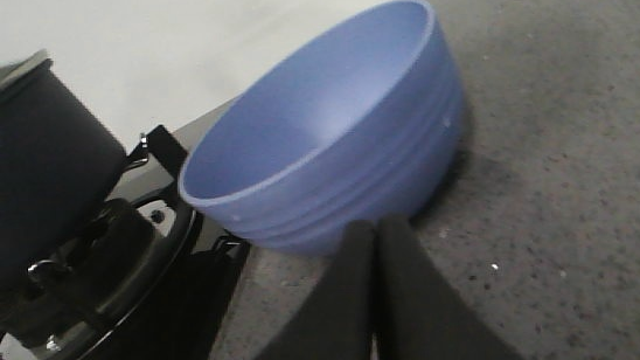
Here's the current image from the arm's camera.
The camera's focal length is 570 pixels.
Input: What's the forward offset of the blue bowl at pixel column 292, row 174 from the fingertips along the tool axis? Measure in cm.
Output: roughly 9.0cm
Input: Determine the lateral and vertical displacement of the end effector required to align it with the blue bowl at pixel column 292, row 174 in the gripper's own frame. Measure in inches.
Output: left by 1.2in, down by 1.1in
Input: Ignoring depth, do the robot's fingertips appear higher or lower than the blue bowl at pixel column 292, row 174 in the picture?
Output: lower
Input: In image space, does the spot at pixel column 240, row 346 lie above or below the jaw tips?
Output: below
